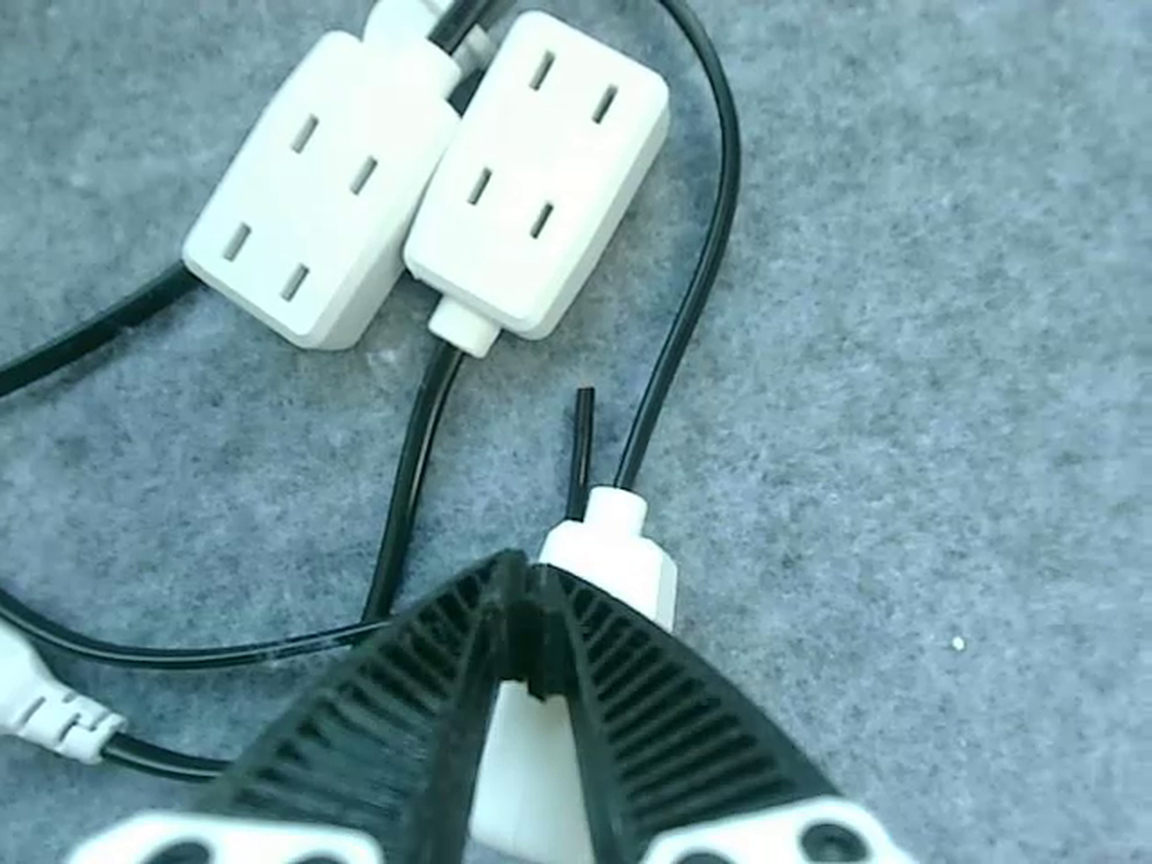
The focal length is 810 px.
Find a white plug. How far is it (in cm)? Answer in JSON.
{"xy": [562, 134], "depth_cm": 13.1}
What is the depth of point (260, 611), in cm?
15.2
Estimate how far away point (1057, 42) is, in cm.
14.5
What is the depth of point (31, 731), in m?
0.142
